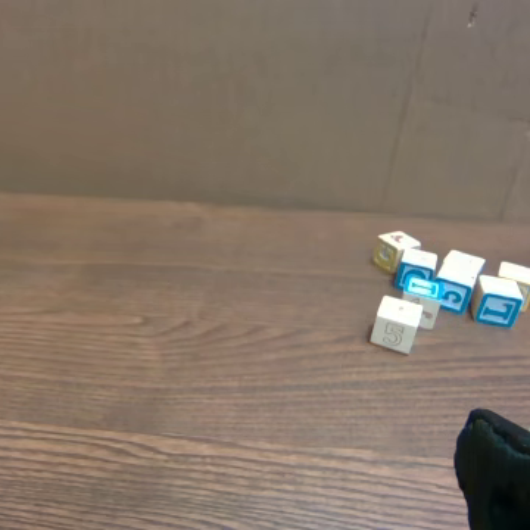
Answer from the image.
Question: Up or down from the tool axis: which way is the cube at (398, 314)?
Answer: down

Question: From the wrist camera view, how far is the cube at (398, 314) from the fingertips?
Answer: roughly 30.2 cm

